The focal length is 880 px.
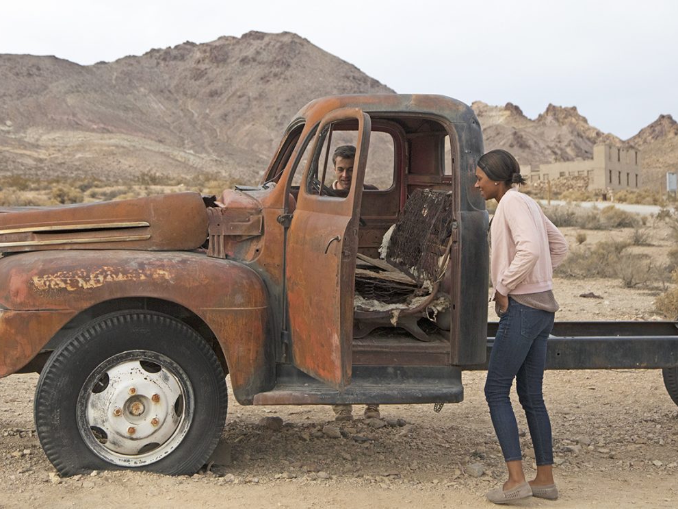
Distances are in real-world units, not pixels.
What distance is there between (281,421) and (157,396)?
5.24 ft

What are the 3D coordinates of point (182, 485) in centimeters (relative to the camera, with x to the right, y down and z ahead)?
(-82, 121, 465)

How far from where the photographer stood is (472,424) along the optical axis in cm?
648

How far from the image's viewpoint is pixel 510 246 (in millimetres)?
4547

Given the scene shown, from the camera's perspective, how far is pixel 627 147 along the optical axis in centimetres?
7190

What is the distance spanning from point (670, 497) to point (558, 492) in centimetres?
61

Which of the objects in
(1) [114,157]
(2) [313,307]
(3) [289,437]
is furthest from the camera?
(1) [114,157]

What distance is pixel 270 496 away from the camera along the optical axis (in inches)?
181

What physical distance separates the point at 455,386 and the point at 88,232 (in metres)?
2.30

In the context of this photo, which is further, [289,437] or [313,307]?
[289,437]

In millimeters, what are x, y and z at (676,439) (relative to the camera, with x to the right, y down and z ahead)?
(2353, 1286, 6094)

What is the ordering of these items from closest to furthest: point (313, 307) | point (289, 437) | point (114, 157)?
point (313, 307) → point (289, 437) → point (114, 157)

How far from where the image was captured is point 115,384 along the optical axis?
186 inches

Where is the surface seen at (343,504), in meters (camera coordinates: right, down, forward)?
(0.02, 1.28, 4.52)

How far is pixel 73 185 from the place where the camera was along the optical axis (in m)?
46.4

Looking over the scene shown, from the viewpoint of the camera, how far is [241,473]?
5.11 meters

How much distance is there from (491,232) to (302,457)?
1936mm

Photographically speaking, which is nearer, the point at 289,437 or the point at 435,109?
the point at 435,109

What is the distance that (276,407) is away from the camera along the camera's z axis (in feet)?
23.1

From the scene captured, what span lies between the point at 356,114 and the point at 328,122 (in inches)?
12.2

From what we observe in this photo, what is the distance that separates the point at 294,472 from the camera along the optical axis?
516 centimetres

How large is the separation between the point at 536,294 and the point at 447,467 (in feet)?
4.74
